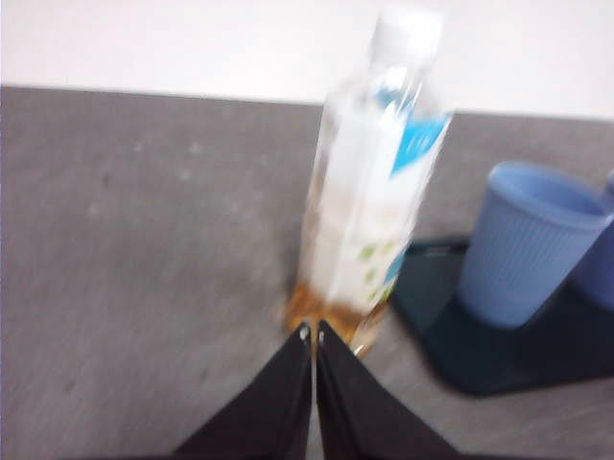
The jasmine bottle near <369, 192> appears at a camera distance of 219 mm.
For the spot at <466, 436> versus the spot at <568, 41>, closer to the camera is the spot at <466, 436>.
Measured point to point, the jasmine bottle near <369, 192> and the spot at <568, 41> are 850 mm apart.
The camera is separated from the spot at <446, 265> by 396 mm.
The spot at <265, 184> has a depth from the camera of 488 mm.
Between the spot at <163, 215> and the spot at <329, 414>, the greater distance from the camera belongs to the spot at <163, 215>.
